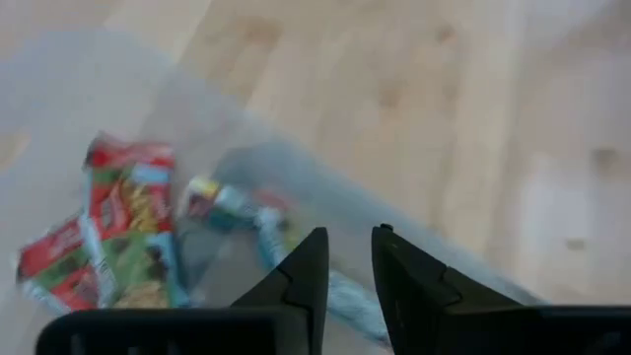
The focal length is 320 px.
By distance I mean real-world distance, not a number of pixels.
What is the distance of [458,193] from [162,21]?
225mm

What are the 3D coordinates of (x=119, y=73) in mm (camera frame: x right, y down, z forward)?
(-114, -62, 182)

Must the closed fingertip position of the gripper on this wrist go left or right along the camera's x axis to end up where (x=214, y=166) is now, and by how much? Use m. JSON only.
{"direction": "left", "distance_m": 0.070}

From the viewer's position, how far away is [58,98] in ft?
0.557

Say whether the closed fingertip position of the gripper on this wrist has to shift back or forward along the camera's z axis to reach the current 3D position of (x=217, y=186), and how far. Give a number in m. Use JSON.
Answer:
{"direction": "forward", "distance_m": 0.071}

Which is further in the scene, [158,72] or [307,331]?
[158,72]

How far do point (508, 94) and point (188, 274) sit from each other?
27.1 centimetres

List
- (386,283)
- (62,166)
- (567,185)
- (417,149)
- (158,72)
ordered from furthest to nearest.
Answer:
(567,185) → (417,149) → (158,72) → (62,166) → (386,283)

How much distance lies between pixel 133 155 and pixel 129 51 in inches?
2.60

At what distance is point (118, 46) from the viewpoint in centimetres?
18.5

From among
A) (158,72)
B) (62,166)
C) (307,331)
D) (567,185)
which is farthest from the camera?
(567,185)

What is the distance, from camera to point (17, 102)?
16.4cm

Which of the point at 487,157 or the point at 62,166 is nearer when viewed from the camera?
the point at 62,166

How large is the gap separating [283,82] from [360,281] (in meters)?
0.134

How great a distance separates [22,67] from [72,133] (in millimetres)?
45

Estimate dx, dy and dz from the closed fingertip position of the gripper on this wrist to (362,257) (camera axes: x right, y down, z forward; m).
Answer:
(0.017, 0.028, 0.084)

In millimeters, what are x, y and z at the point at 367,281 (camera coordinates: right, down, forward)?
(29, 60, 191)

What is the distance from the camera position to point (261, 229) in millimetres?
180

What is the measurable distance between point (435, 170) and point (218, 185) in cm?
14.5

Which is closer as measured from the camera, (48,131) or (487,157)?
(48,131)

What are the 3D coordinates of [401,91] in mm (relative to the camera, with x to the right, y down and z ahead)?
(61, -65, 232)

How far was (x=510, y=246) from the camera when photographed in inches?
8.87

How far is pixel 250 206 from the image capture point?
0.600 feet

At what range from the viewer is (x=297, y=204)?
191 millimetres

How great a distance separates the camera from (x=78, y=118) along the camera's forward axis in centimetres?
17.0

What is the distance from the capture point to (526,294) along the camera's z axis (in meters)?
0.219

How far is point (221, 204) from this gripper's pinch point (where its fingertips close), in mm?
95
